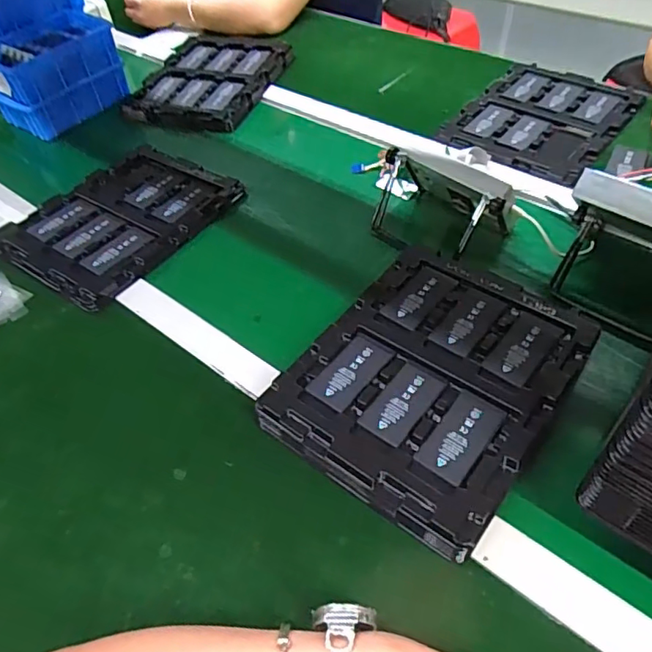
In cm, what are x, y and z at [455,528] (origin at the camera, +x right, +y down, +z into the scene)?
(9.7, 15.2, 41.5)

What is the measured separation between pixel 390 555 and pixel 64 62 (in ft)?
2.858

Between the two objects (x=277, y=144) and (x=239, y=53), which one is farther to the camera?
(x=239, y=53)

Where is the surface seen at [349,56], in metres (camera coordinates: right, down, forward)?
(0.043, -0.508, 1.041)

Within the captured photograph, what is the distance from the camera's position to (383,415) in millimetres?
491

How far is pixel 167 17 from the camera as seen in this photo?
1.185 meters

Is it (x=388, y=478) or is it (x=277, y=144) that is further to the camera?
(x=277, y=144)

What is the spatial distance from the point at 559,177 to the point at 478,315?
0.326 metres

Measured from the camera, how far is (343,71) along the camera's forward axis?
100.8 cm

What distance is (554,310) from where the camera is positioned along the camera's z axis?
56.0 cm

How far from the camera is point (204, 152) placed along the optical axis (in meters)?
0.847

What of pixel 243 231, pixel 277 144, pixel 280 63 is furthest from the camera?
pixel 280 63

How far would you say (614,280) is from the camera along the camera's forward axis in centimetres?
63.0

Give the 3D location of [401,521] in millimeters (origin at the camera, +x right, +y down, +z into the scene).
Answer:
(61, 156, 443)

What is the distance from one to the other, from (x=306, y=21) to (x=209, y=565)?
109.7cm

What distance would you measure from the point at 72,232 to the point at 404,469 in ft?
1.758

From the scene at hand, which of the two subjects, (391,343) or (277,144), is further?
(277,144)

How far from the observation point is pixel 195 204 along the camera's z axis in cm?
75.2

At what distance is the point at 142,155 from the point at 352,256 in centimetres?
38.1

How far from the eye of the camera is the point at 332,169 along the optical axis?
2.643 feet

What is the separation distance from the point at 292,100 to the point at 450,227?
39.4 centimetres

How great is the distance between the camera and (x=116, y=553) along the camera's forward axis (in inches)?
18.41

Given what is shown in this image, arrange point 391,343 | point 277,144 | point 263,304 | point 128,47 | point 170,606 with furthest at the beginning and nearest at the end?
point 128,47 → point 277,144 → point 263,304 → point 391,343 → point 170,606
